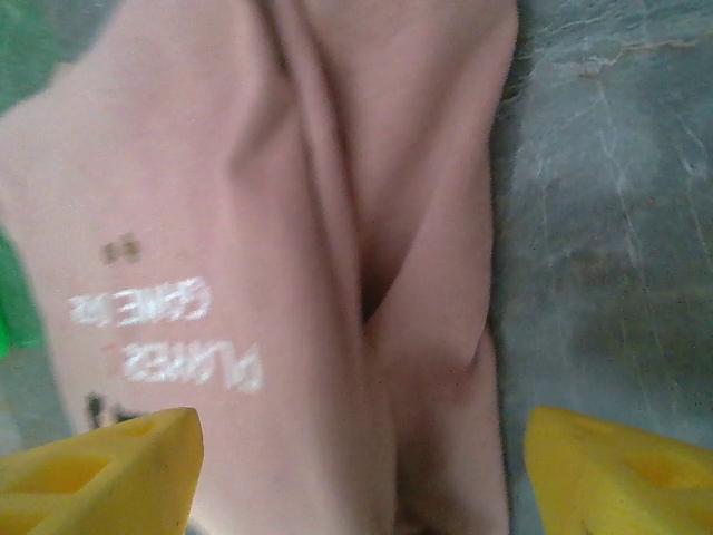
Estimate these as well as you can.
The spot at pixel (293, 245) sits 10.5cm from the camera.
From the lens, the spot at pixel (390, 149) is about 10.2cm away.
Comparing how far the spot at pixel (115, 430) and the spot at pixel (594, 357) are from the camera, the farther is the spot at pixel (594, 357).
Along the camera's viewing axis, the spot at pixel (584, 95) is 8.8cm out.
